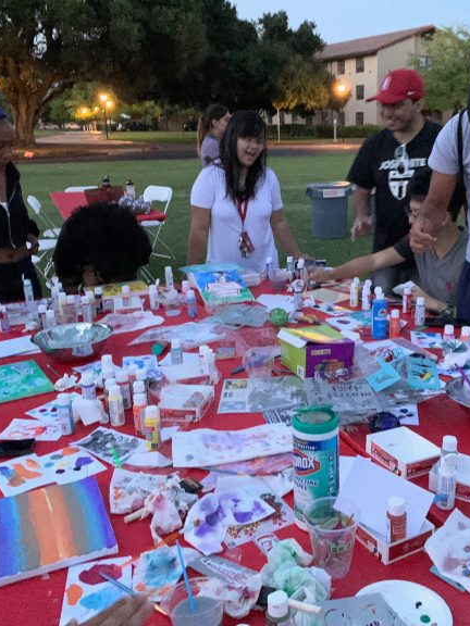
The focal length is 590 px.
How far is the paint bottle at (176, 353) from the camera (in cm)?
219.9
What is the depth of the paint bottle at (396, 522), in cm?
117.5
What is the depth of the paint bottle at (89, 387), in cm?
184.1
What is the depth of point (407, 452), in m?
1.516
